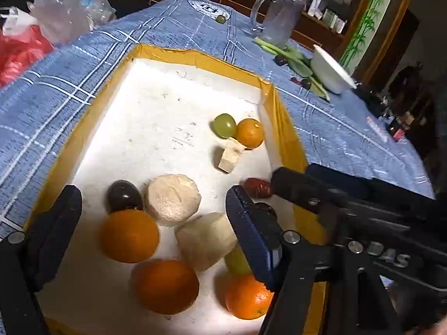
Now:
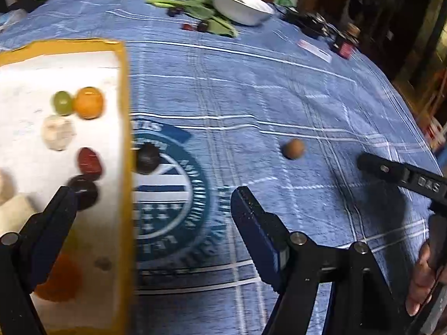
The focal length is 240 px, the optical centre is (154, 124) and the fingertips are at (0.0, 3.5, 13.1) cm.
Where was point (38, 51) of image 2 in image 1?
[191, 60]
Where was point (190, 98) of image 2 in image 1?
[311, 152]
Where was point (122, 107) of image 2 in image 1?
[278, 147]
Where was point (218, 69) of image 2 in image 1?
[322, 129]
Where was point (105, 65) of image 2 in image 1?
[246, 98]
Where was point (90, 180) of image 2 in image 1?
[274, 209]
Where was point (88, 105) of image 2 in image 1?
[254, 136]
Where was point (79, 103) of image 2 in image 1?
[247, 131]
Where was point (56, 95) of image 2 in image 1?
[221, 115]
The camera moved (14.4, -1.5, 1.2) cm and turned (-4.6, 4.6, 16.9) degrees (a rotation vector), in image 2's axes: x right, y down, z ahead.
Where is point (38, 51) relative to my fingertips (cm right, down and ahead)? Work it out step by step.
Same point in image 1: (191, 60)
Lens distortion: too large to triangulate
Estimated depth ≈ 27.0 cm
Right of the camera ≈ -14.8 cm
Down from the camera ≈ -9.4 cm
From the fingertips = (right, down, depth) − fingertips = (-14.8, -9.4, 27.0) − (0.0, 3.5, 13.1) = (-14.8, -12.9, 13.9) cm
Between the fingers? no
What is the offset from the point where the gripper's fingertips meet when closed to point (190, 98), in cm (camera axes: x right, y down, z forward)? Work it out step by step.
Same point in image 1: (311, 152)
Lens distortion: too large to triangulate
Estimated depth ≈ 27.3 cm
Right of the camera = (x − centre x) × depth ÷ focal length = (190 − 154) × 27.3 ÷ 240 = 4.1 cm
Down from the camera = (y − centre y) × depth ÷ focal length = (98 − 124) × 27.3 ÷ 240 = -3.0 cm
From the fingertips = (right, down, depth) − fingertips = (4.1, -3.0, 27.3) − (0.0, 3.5, 13.1) = (4.1, -6.5, 14.2) cm
Between the fingers? no
